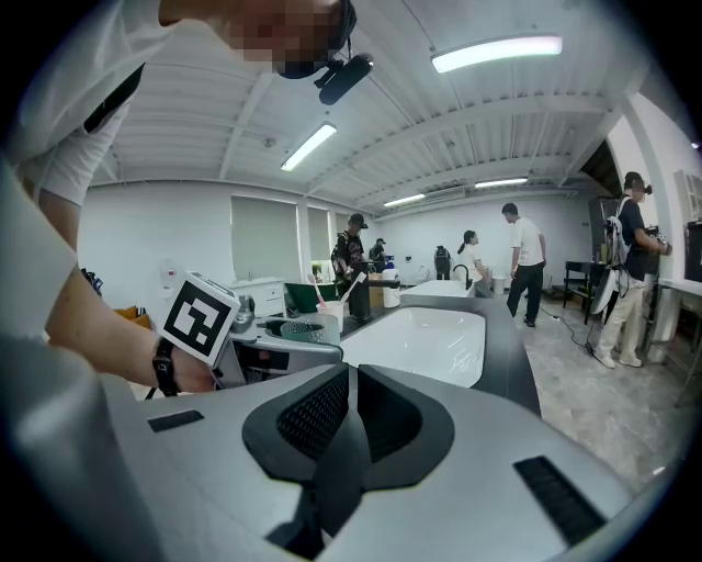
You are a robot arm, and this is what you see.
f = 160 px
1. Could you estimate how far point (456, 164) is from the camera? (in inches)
about 108.5in
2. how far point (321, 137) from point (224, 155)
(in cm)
about 177.3cm
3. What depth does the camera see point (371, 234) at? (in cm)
about 501.0cm
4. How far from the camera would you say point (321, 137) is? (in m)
about 1.661m
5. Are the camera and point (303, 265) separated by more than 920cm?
no
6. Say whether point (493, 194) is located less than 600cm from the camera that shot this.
yes
